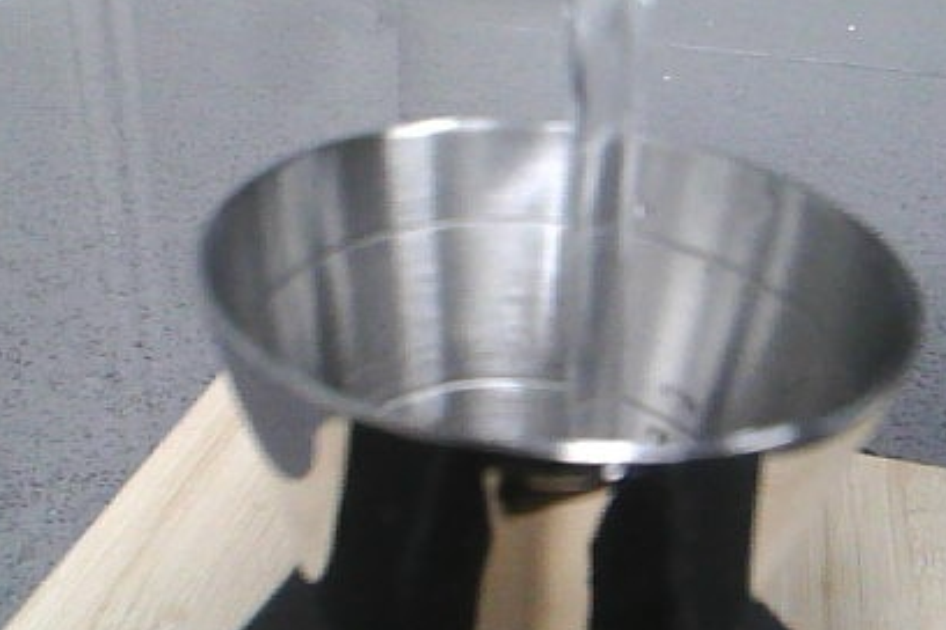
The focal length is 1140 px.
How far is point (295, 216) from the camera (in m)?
0.092
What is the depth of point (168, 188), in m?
0.503
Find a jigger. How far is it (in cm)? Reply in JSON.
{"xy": [529, 584], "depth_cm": 6.8}
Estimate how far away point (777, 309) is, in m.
0.106
